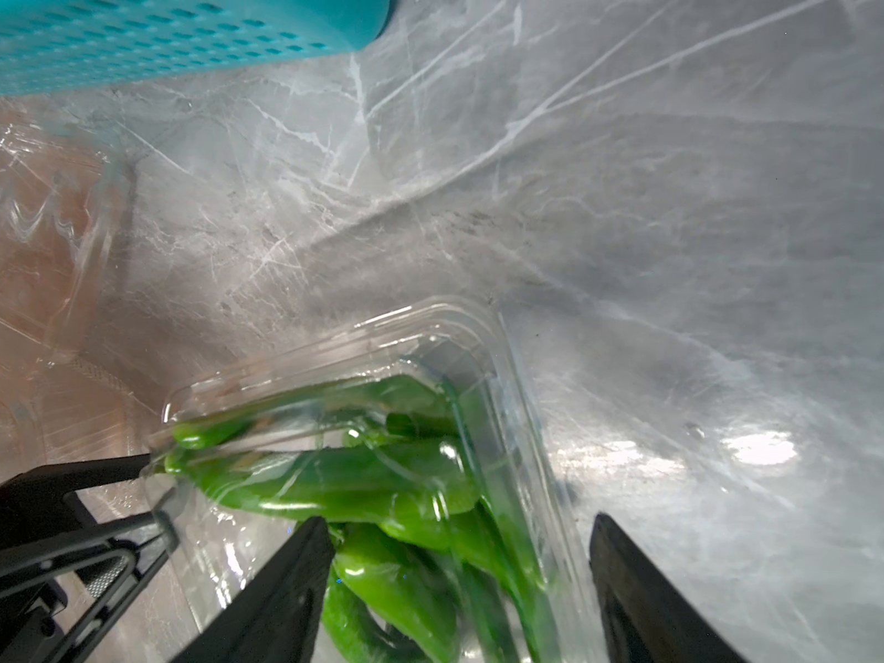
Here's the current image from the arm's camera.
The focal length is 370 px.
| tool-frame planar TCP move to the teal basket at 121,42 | 5 inches to the left, then 4 inches up |
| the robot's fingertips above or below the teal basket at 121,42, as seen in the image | below |
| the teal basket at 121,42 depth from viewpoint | 5 inches |
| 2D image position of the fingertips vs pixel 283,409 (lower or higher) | lower |
